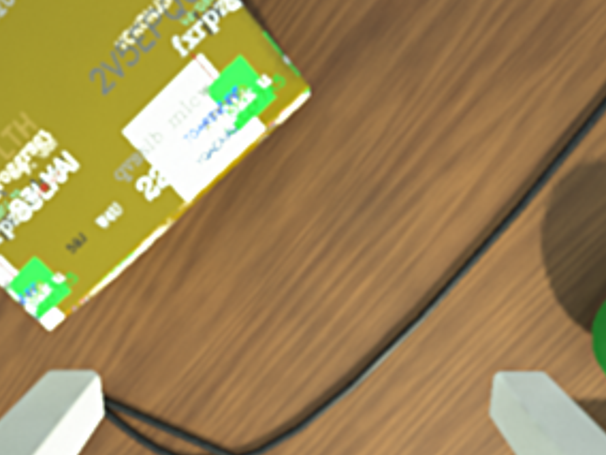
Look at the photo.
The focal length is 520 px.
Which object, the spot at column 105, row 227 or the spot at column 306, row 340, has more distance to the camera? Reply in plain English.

Of the spot at column 105, row 227 and the spot at column 306, row 340, the camera is farther from the spot at column 306, row 340.

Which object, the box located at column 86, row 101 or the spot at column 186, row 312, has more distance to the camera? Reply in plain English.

Of the box located at column 86, row 101 and the spot at column 186, row 312, the camera is farther from the spot at column 186, row 312.

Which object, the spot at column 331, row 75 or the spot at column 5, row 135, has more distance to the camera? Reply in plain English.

Of the spot at column 331, row 75 and the spot at column 5, row 135, the camera is farther from the spot at column 331, row 75.

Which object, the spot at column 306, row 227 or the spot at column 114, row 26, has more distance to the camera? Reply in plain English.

Of the spot at column 306, row 227 and the spot at column 114, row 26, the camera is farther from the spot at column 306, row 227.

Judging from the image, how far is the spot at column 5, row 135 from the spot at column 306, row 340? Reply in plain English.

The spot at column 306, row 340 lies at a distance from the spot at column 5, row 135 of about 15.6cm.

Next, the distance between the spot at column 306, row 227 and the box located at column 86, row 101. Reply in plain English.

distance from the spot at column 306, row 227 to the box located at column 86, row 101 is roughly 10.8cm

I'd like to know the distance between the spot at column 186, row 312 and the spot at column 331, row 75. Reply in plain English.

The distance from the spot at column 186, row 312 to the spot at column 331, row 75 is 13.0cm.

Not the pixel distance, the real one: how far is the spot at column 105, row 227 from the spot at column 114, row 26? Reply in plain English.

The spot at column 114, row 26 lies at a distance from the spot at column 105, row 227 of about 6.8cm.

